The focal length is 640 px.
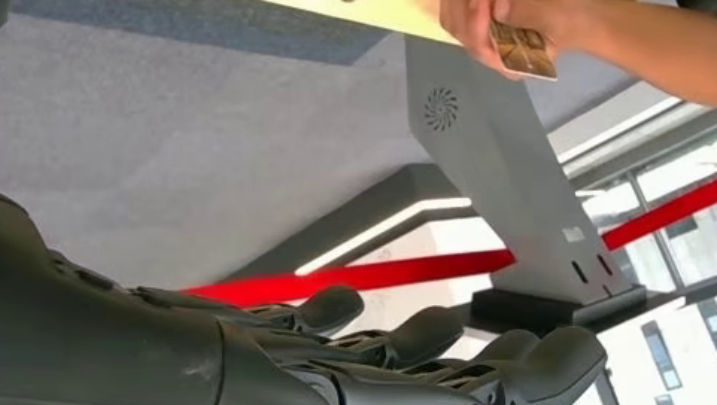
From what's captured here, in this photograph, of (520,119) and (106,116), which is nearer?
(520,119)

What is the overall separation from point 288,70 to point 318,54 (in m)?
0.121

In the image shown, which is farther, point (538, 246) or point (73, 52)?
point (73, 52)

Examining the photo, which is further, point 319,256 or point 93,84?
point 319,256

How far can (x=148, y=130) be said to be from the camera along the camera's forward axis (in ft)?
7.476

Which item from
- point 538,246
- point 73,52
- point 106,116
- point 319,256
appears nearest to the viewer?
point 538,246

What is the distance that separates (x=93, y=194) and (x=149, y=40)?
1156mm

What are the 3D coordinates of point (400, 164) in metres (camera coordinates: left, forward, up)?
(-0.233, 3.455, 0.207)

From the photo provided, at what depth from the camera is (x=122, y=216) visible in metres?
3.040

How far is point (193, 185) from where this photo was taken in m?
2.908

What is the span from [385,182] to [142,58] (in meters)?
1.996

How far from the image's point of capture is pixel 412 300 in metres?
3.565

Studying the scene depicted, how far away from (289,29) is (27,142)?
3.119 ft

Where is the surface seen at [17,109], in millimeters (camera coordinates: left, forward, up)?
(977, 1937, 272)

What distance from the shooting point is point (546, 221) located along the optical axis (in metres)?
1.217

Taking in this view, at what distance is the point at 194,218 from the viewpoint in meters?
3.334

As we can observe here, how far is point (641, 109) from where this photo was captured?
3.424 m

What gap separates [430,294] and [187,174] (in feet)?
4.783

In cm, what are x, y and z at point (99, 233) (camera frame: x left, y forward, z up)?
(122.5, 320.6, -14.1)

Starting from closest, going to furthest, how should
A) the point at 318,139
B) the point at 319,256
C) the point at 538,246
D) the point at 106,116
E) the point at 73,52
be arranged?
the point at 538,246 → the point at 73,52 → the point at 106,116 → the point at 318,139 → the point at 319,256

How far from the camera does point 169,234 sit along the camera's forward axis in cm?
347.6

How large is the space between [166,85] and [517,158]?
1210mm

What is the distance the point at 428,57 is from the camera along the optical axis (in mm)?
1366
